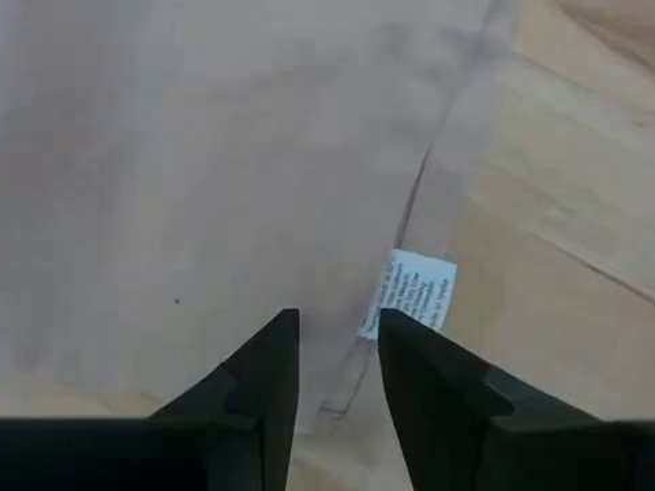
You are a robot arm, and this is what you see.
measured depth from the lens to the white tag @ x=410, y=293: 0.13 meters
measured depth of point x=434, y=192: 0.12 meters
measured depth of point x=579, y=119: 0.12 meters
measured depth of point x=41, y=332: 0.12 meters
